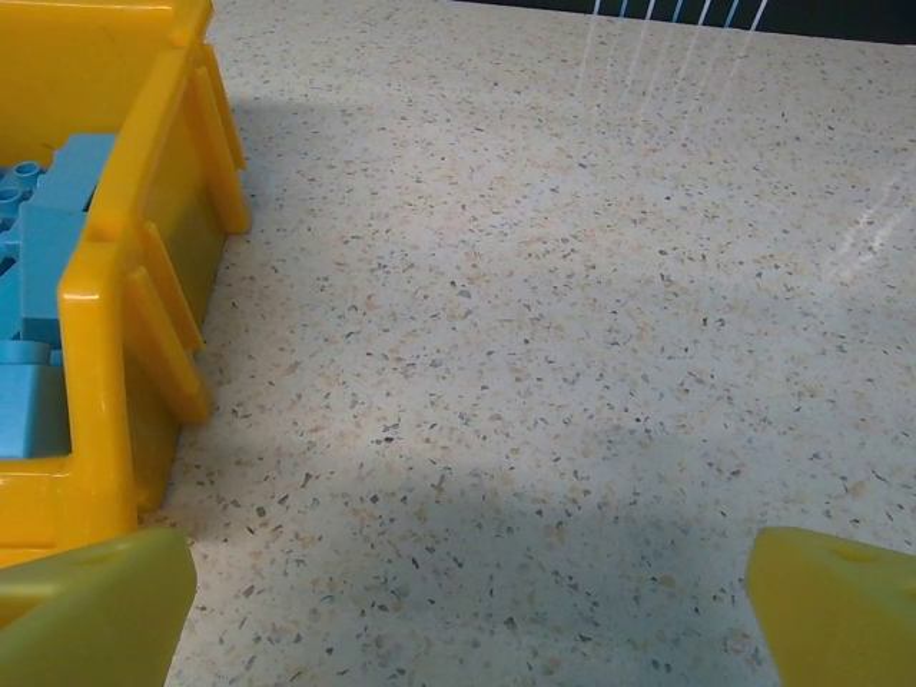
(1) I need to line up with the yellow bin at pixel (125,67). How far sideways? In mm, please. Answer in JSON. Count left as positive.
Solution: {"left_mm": 120}
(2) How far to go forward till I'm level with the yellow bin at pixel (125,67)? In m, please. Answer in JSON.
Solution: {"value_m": 0.150}
